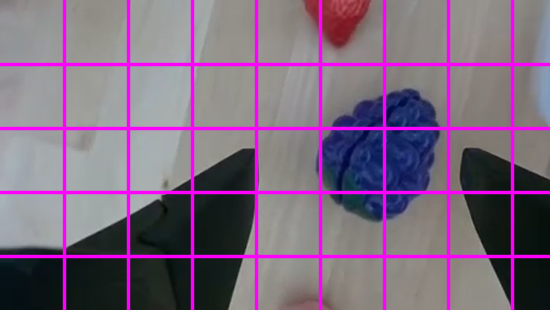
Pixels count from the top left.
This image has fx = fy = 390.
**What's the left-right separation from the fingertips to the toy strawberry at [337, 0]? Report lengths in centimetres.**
0.6 left

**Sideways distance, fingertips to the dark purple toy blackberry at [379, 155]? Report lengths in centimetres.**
1.1 right

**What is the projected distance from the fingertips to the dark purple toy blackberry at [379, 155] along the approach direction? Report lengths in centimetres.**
4.6

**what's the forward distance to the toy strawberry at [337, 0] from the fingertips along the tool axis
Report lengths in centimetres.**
8.6

